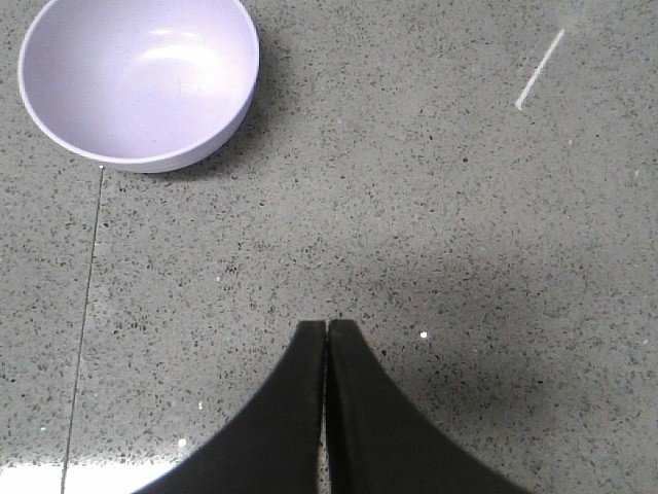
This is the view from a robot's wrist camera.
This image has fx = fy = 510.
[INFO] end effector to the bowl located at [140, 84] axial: 25 cm
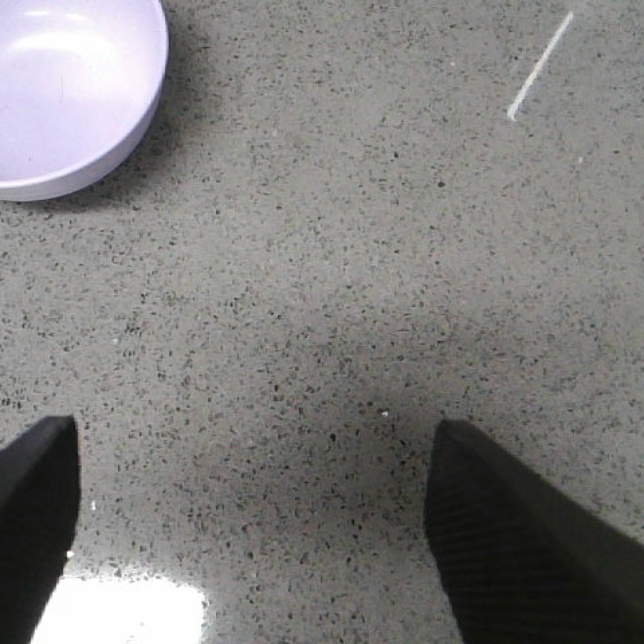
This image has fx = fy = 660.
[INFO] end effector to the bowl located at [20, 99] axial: 24 cm
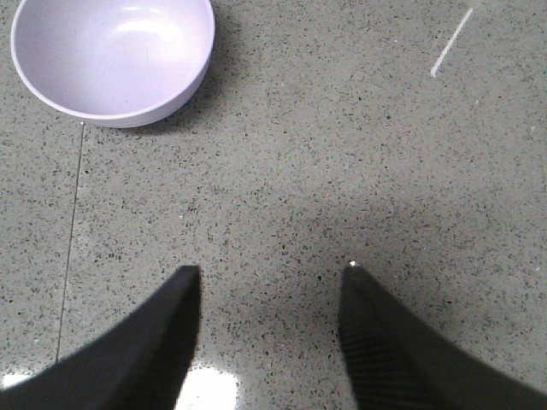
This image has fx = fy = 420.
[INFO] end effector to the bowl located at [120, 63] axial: 24 cm
